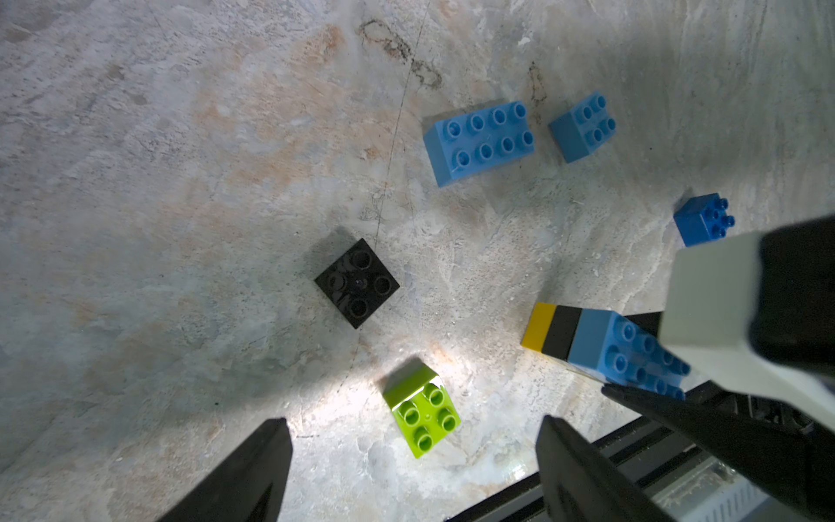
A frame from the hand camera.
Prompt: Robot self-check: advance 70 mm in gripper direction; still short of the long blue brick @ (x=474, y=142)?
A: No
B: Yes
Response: B

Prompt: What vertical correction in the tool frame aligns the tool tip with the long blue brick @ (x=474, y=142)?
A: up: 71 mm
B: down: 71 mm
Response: A

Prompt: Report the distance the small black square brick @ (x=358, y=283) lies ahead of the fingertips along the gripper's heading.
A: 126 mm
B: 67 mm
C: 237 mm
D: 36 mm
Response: B

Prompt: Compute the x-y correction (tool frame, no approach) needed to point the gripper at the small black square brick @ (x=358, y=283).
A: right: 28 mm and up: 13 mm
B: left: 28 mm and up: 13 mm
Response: B

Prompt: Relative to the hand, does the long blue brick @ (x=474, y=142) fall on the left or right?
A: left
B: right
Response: B

